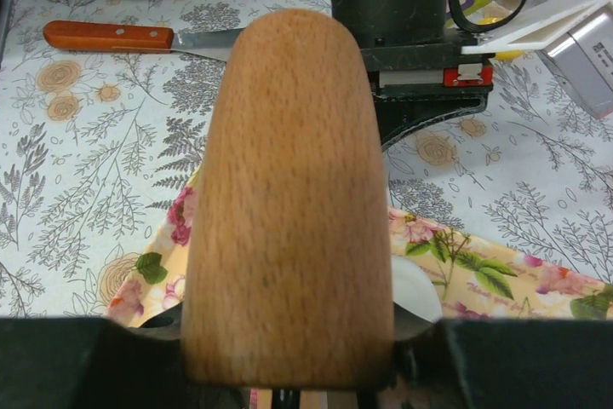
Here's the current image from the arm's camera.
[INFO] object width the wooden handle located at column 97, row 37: 1 inch
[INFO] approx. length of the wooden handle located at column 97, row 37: 5 inches
